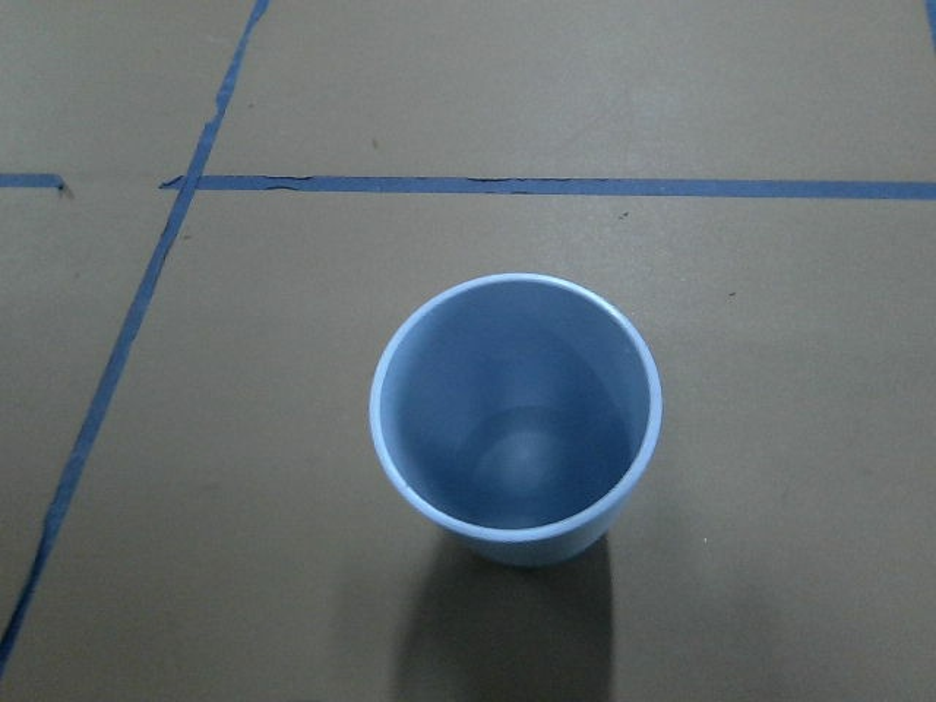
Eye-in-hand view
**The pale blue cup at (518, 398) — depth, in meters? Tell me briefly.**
The estimated depth of the pale blue cup at (518, 398) from the camera is 0.262 meters.

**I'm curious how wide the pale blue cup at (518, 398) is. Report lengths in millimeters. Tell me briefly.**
The pale blue cup at (518, 398) measures 79 millimeters across.

